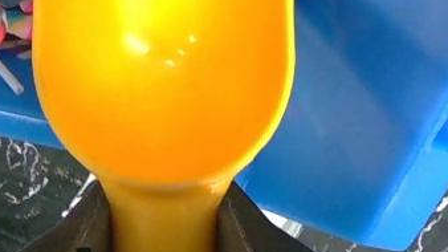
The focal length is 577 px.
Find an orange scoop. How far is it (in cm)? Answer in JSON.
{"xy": [161, 46], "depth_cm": 15.4}
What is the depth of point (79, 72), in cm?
14.0
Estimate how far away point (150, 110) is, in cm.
14.3
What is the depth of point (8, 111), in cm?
16.0
